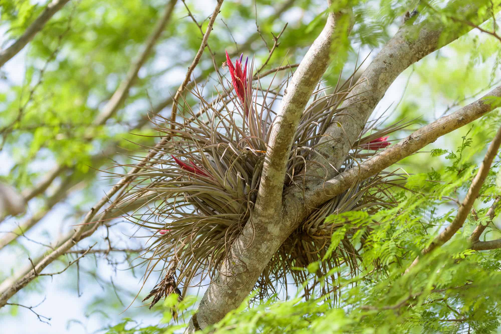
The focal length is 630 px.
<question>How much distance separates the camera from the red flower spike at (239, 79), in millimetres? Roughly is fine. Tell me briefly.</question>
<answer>Close to 968 mm.</answer>
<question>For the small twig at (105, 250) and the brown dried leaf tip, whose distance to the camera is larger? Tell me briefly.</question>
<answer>The small twig is farther.</answer>
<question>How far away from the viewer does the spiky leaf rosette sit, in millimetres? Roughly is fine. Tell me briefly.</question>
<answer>Close to 930 mm.</answer>
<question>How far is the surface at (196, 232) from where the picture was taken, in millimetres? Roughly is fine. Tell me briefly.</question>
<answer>About 955 mm.</answer>
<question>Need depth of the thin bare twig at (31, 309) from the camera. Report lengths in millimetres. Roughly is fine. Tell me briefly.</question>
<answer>Looks like 1103 mm.</answer>
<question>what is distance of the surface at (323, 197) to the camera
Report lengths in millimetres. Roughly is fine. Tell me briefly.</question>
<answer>It's roughly 909 mm from the lens.</answer>
